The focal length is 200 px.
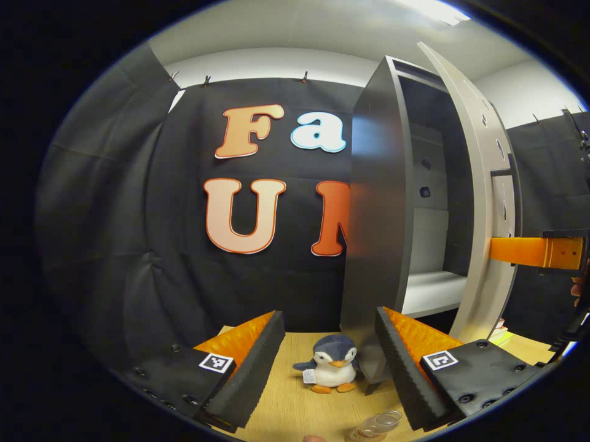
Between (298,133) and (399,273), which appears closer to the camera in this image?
(399,273)

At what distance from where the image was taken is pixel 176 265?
0.706 metres

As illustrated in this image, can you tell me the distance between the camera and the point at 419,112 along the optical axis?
0.483 metres

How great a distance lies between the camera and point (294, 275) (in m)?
0.704

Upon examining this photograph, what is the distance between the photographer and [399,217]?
0.906 ft

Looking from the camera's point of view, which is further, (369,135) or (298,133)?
(298,133)

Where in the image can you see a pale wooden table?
(297, 405)

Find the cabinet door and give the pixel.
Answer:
(481, 202)

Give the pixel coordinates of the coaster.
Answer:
(361, 441)

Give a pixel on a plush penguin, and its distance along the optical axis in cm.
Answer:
(330, 370), 33.6 cm

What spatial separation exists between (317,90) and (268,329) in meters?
1.054

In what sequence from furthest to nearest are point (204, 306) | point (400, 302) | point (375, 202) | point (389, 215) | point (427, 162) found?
1. point (204, 306)
2. point (427, 162)
3. point (375, 202)
4. point (389, 215)
5. point (400, 302)

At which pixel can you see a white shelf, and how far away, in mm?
(432,291), 346 mm

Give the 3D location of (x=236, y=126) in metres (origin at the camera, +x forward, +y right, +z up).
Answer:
(0.745, -0.270, 0.459)

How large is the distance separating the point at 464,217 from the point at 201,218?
961mm

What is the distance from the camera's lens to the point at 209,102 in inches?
29.20

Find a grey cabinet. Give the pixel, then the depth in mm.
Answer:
[378,215], 365 mm

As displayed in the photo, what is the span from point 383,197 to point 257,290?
1.955 feet

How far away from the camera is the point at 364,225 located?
1.456 feet

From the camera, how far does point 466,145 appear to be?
0.442m

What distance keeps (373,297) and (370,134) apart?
429 millimetres

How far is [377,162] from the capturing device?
37.5 cm

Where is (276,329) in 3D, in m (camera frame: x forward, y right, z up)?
(0.127, -0.017, -0.091)
